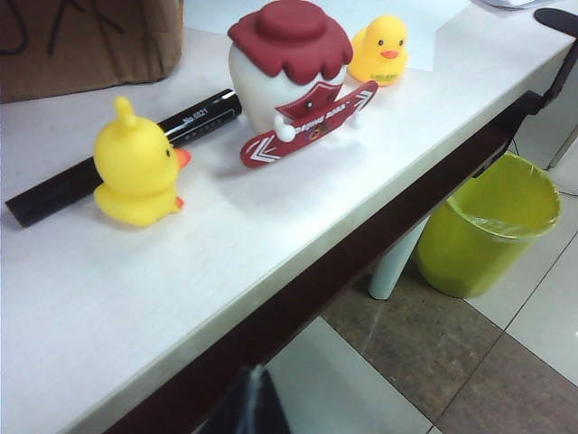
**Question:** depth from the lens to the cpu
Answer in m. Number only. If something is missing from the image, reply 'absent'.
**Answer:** absent

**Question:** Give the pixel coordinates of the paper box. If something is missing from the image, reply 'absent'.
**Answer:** (x=86, y=37)

